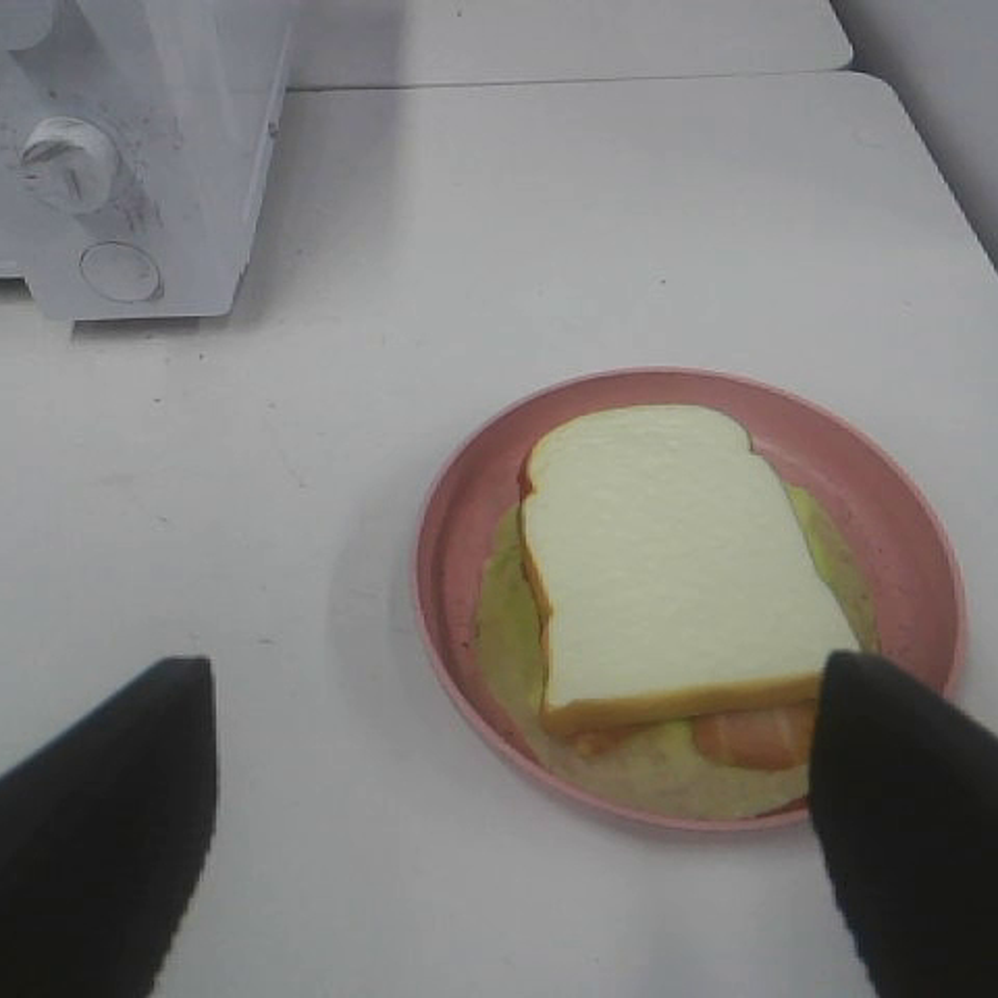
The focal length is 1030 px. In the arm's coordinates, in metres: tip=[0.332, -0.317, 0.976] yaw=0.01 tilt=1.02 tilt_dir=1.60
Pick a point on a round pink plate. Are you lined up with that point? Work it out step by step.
Round pink plate: at (901, 531)
Where the gripper would land if lowered straight down: below the image
Offset right in the image ≈ 0.160 m
Offset up in the image ≈ 0.186 m
Image right, in the arm's axes = (cos(yaw), sin(yaw)) = (cos(0.01), sin(0.01)) = (1.000, 0.010)
Image up, in the arm's axes = (-sin(yaw), cos(yaw)) = (-0.010, 1.000)
Move = offset right × image right + offset up × image up = 0.160 × (1.000, 0.010) + 0.186 × (-0.010, 1.000) = (0.158, 0.188) m
Target = tip + move = (0.332, -0.317) + (0.158, 0.188) = (0.490, -0.129) m
Distance to move = √(0.158² + 0.188²) = 0.246 m
Lined up (within 0.02 m)? 0.246 ≥ 0.02, so no
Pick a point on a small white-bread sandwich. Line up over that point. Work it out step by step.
Small white-bread sandwich: at (680, 564)
Where the gripper would land if lowered straight down: below the image
Offset right in the image ≈ 0.061 m
Offset up in the image ≈ 0.148 m
Image right, in the arm's axes = (cos(yaw), sin(yaw)) = (cos(0.01), sin(0.01)) = (1.000, 0.010)
Image up, in the arm's axes = (-sin(yaw), cos(yaw)) = (-0.010, 1.000)
Move = offset right × image right + offset up × image up = 0.061 × (1.000, 0.010) + 0.148 × (-0.010, 1.000) = (0.060, 0.149) m
Target = tip + move = (0.332, -0.317) + (0.060, 0.149) = (0.392, -0.168) m
Distance to move = √(0.060² + 0.149²) = 0.161 m
Lined up already (within 0.02 m)? 0.161 ≥ 0.02, so no
